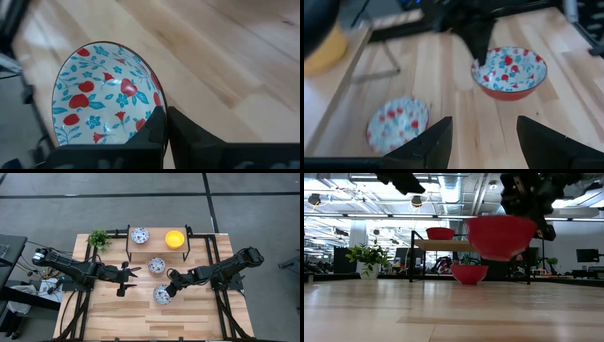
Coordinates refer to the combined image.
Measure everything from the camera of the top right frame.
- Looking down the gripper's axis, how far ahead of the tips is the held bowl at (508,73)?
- 21.3 centimeters
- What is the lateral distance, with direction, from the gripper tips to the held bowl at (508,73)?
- 5.9 centimeters to the right
